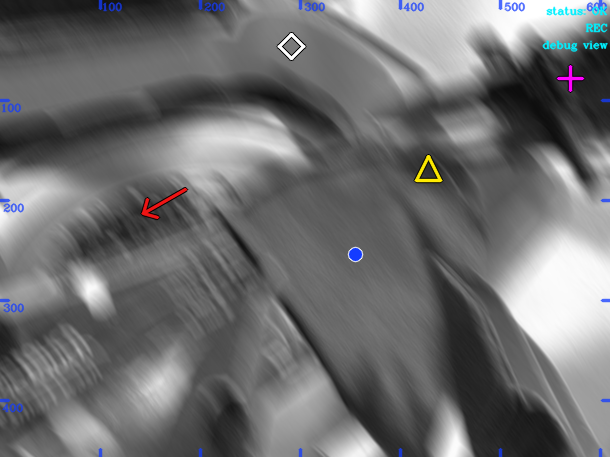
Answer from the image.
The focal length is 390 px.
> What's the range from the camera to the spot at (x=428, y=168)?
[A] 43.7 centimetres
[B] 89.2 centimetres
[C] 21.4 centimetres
C
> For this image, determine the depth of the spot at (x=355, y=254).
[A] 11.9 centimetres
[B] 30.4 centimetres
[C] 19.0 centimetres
C
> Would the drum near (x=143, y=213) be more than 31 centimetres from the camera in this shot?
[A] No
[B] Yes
B
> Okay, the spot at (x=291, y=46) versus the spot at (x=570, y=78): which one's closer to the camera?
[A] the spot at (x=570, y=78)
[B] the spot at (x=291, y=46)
A
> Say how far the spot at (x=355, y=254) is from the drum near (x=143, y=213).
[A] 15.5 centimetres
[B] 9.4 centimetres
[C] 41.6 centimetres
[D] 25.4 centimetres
C
